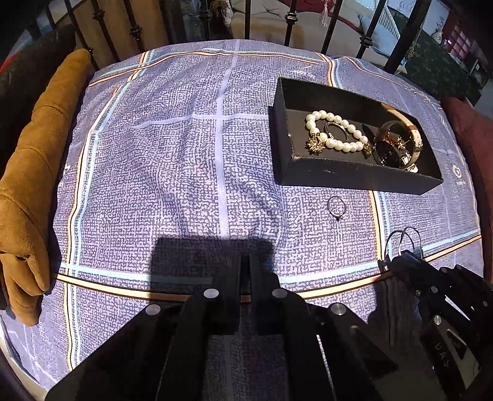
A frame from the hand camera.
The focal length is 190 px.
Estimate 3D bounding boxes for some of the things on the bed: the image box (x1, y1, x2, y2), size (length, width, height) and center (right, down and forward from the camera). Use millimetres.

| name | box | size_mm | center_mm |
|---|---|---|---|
| black open box | [270, 77, 443, 195] | [224, 110, 41] | [136, -66, 158] |

